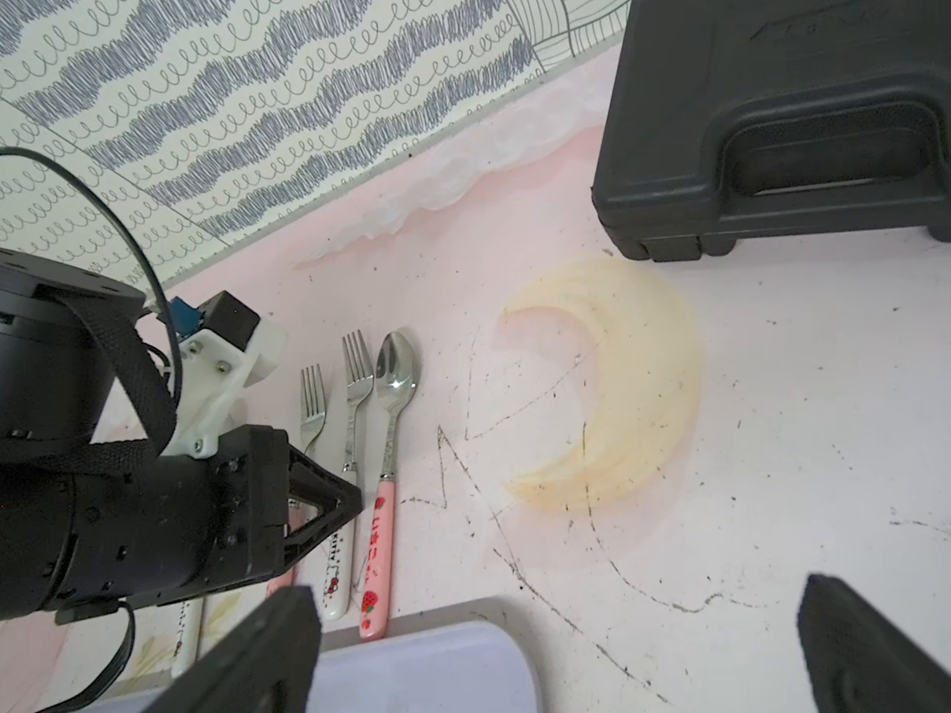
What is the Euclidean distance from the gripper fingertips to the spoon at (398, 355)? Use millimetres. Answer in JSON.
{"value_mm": 304}

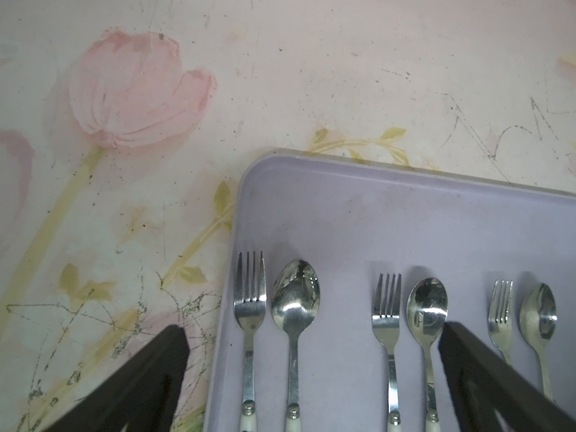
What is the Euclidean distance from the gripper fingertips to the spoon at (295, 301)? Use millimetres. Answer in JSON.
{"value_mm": 106}

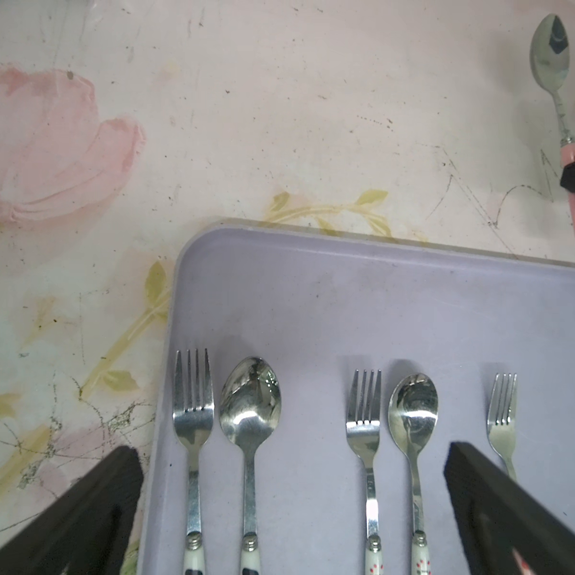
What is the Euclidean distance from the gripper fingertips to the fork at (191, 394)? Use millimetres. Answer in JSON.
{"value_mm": 121}

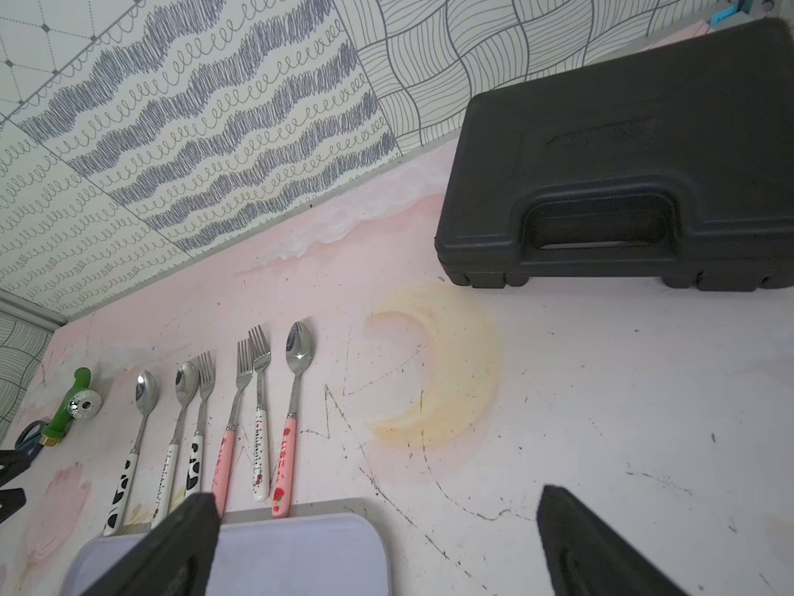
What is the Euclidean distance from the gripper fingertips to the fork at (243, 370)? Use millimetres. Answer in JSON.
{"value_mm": 362}

